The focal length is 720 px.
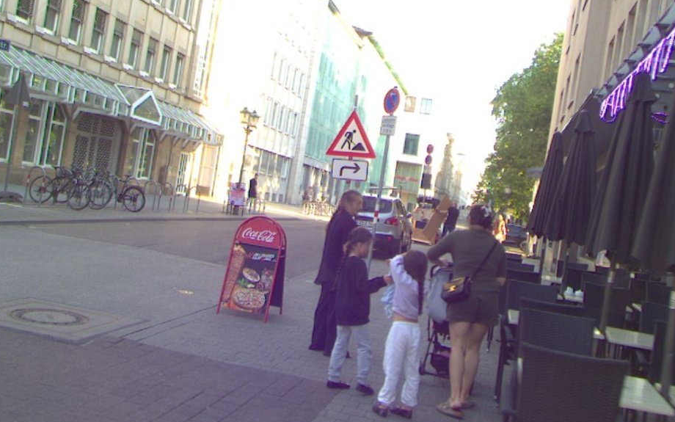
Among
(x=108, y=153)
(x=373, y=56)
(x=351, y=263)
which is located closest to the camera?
(x=351, y=263)

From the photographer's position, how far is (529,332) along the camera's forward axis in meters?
5.23

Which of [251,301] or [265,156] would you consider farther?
[265,156]

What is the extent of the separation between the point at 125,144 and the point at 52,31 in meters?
6.74

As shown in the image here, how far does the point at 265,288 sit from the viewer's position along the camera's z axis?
26.3 feet

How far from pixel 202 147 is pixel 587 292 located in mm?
35415

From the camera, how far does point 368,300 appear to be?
18.3ft

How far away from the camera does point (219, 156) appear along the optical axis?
137 feet

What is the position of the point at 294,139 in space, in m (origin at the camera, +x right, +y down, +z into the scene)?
(-3.33, -5.27, 55.45)

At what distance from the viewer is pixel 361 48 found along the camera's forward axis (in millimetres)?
73476

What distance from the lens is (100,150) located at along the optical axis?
31.2 metres

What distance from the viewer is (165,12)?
31.8 meters

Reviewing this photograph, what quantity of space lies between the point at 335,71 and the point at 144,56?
3552 centimetres

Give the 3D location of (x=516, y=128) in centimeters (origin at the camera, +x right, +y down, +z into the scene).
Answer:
(1450, -651, 5912)

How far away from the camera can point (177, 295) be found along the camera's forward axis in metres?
9.04

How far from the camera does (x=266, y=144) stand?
48.7 meters

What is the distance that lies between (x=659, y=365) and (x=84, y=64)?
24597 millimetres

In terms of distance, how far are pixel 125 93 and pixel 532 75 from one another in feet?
129

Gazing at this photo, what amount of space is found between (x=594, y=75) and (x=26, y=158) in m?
18.7

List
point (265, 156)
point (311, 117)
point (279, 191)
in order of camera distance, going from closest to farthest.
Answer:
point (265, 156) → point (279, 191) → point (311, 117)

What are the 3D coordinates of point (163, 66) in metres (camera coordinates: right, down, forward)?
(-8.14, -6.47, 33.35)

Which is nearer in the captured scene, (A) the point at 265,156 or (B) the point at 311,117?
(A) the point at 265,156

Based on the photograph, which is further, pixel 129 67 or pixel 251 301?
pixel 129 67
